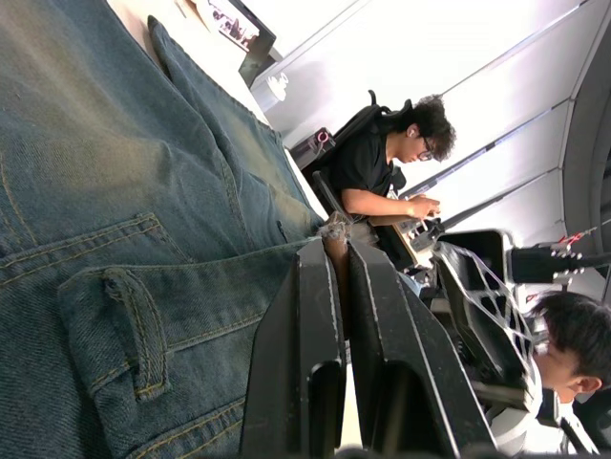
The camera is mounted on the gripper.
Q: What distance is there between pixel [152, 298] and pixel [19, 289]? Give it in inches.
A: 2.0in
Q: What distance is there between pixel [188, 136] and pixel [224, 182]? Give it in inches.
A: 1.8in
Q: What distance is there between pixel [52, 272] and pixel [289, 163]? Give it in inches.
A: 19.1in
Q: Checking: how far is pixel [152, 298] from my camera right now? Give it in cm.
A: 16.9cm
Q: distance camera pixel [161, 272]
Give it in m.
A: 0.188m
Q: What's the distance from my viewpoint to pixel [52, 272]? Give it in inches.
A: 5.6in
